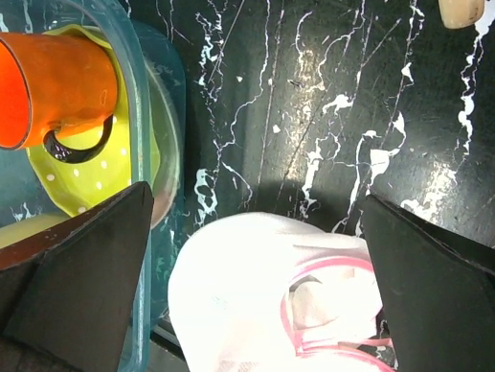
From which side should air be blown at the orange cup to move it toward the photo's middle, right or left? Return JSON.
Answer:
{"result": "left"}
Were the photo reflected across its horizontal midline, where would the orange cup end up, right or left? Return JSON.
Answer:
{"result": "left"}
